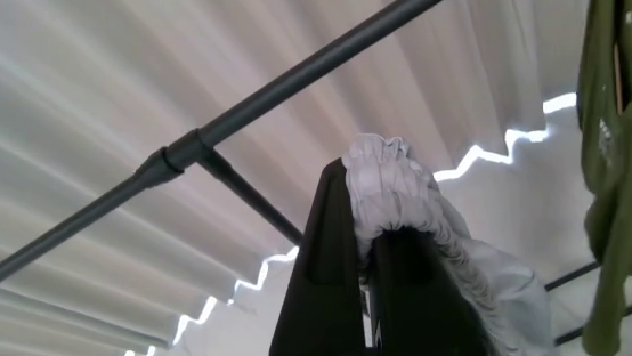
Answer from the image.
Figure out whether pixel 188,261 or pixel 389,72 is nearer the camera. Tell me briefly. Pixel 389,72, I think.
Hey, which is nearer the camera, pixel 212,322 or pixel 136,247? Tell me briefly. Pixel 136,247 sits closer.
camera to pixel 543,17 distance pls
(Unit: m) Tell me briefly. Around 1.08 metres.
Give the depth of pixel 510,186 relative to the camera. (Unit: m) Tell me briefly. Pixel 510,186 sits about 1.36 metres away.
